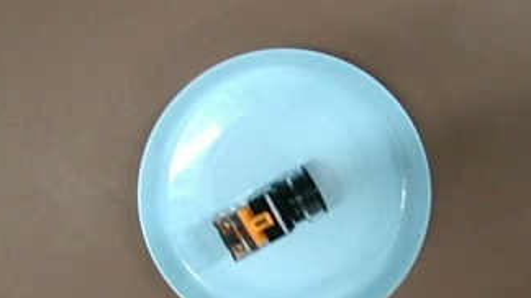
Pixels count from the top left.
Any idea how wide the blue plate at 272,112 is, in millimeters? 184 millimeters
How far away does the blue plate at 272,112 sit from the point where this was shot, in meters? 0.409 meters
